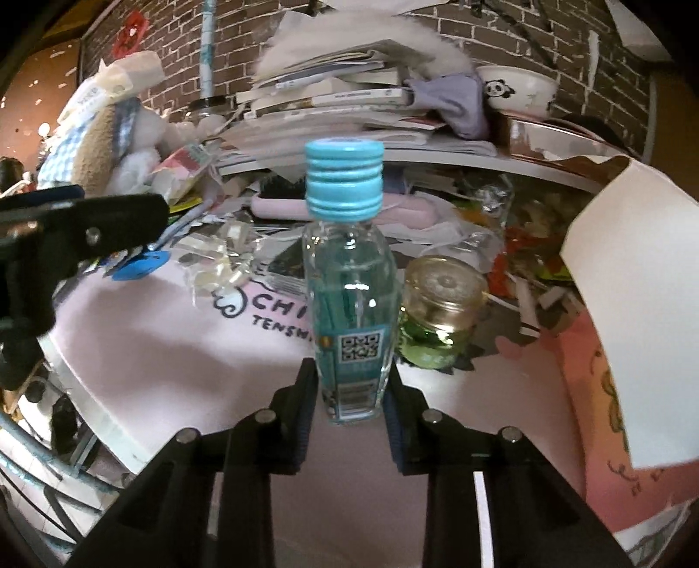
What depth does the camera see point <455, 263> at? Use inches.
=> 5.4 in.
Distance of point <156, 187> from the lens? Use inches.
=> 10.0 in.
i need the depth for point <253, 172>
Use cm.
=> 34.8 cm.
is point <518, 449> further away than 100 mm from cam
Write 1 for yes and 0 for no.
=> 0
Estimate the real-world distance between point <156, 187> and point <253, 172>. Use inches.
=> 5.7 in.
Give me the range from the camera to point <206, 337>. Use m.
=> 0.155 m.
